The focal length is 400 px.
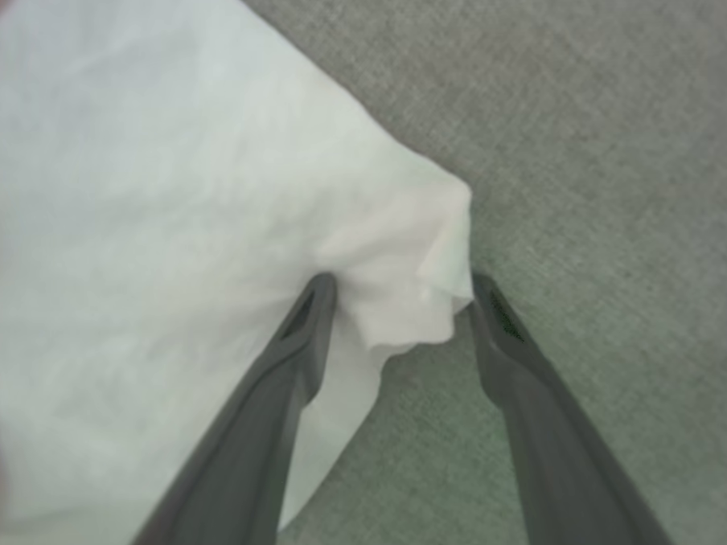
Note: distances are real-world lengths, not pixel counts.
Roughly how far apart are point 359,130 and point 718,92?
92 mm

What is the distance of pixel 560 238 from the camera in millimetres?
91

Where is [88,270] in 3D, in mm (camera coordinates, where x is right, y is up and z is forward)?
(-62, 1, 93)

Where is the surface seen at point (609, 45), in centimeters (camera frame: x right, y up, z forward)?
(5.8, 5.3, 8.5)

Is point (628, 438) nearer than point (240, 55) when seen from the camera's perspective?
No

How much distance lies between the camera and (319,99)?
8.4cm

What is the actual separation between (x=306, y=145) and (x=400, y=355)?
0.053 metres

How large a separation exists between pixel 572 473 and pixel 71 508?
4.72 inches

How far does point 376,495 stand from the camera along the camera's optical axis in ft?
0.334

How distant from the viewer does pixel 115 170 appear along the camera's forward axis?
89mm

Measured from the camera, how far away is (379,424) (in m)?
0.098

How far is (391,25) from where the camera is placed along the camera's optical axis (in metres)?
0.081

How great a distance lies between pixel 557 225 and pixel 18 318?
12.8cm

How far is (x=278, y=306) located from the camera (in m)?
0.097

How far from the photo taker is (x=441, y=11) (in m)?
0.081
